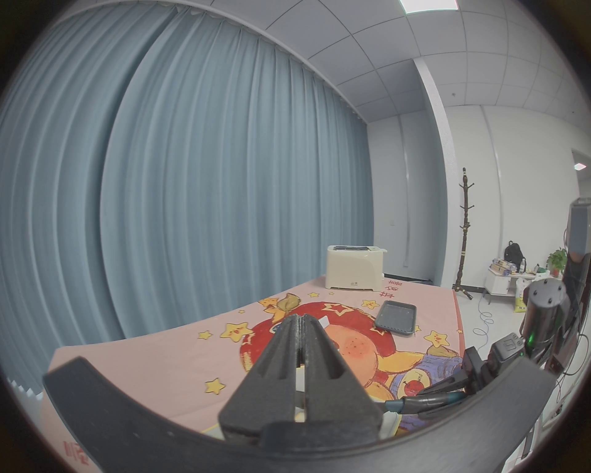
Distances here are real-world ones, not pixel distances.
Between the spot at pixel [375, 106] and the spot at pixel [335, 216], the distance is 203.5 cm.
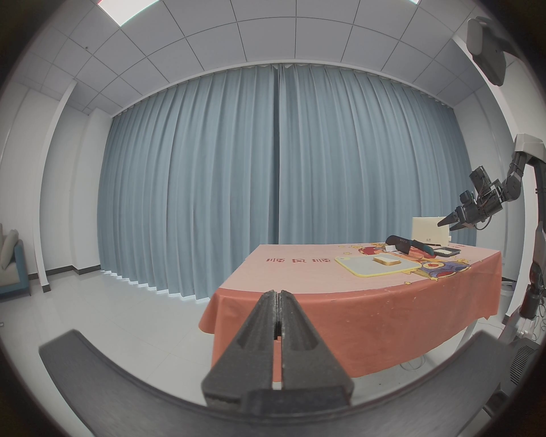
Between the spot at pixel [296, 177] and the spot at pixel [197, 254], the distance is 126.4 cm.
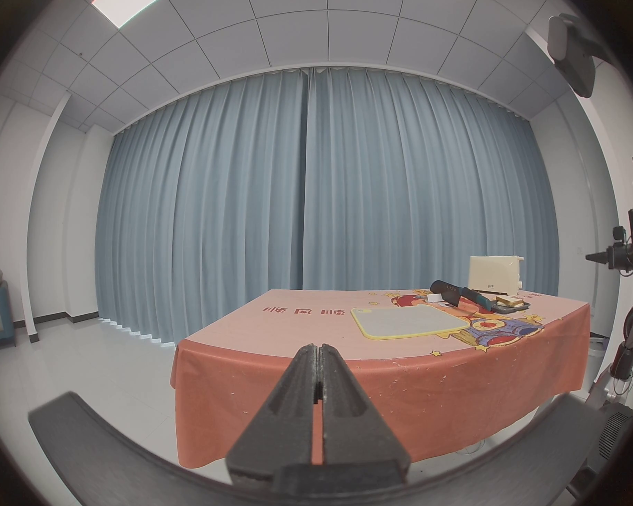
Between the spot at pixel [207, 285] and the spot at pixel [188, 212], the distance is 67.9 cm.
